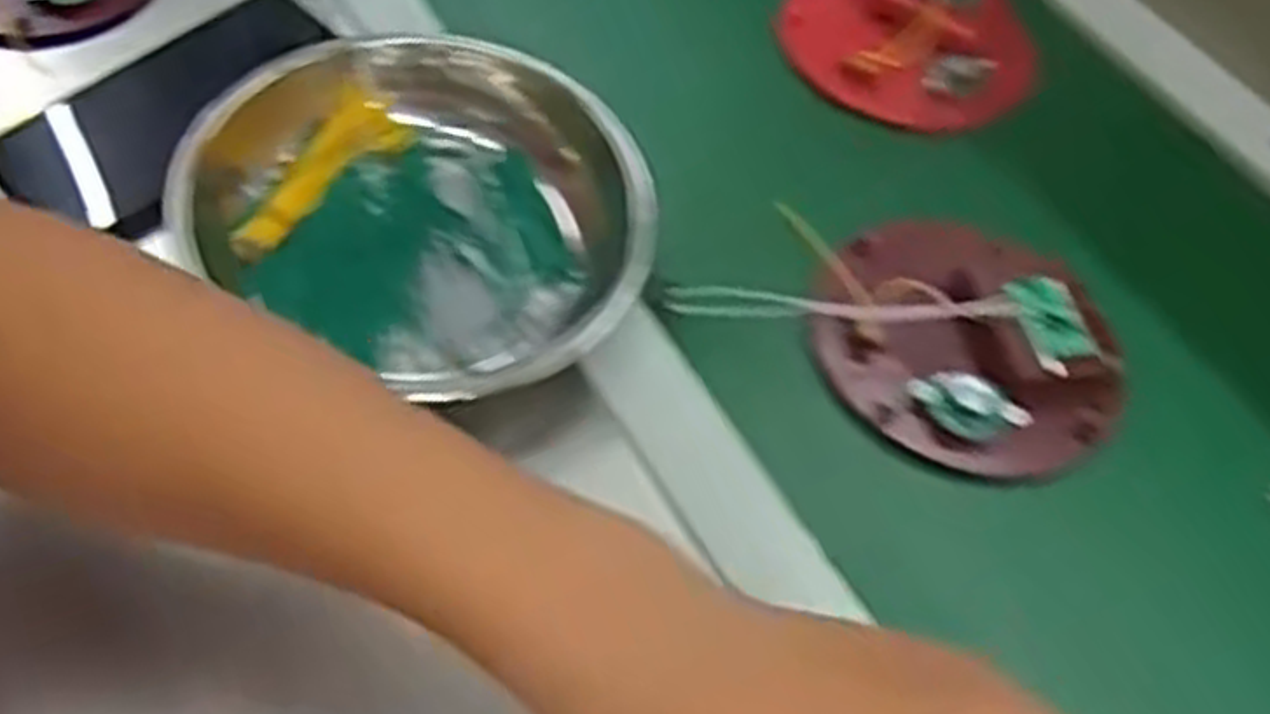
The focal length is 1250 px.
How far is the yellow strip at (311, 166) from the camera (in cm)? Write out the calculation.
Edge pixels: (237, 258), (388, 107)
True size ≈ 9.2 cm
Apparent size = √((388 − 237)² + (258 − 107)²) = 214 px
Distance = focal length × true size / apparent size = 1250 × 9.2 / 214 = 53.7 cm
